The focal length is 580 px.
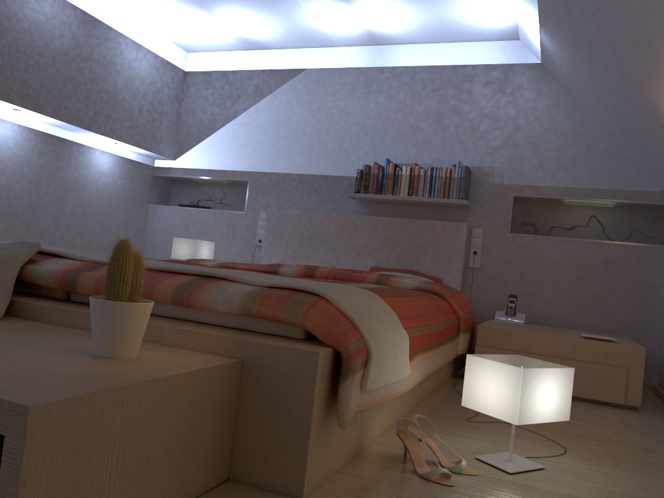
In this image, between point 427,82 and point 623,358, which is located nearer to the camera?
point 623,358

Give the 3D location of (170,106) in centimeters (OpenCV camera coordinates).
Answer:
(-144, -128, 515)

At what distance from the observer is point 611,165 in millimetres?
3961

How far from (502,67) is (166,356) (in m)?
3.69

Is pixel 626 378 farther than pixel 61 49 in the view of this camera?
No

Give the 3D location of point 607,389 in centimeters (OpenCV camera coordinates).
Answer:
(145, 74, 302)

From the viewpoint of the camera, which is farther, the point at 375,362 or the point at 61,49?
the point at 61,49

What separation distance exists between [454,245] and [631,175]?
1.27 meters

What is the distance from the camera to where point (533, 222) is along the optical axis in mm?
4402

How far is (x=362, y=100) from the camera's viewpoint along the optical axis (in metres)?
4.66

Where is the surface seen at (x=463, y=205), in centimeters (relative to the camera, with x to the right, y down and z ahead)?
(96, -31, 420)

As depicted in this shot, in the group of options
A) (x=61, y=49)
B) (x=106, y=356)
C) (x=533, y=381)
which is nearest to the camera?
(x=106, y=356)

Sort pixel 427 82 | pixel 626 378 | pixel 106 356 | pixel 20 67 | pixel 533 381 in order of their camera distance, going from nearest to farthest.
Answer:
1. pixel 106 356
2. pixel 533 381
3. pixel 626 378
4. pixel 20 67
5. pixel 427 82

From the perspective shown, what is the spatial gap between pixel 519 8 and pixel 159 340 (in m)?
3.25

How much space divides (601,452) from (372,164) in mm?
2768

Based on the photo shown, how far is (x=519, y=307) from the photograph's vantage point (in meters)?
4.11

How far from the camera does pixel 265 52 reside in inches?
197

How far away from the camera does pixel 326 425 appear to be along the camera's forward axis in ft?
4.89

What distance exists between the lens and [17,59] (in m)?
3.70

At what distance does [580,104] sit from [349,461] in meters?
3.33

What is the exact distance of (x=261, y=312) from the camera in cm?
156

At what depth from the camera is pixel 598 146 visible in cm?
400

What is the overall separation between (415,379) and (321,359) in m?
0.80
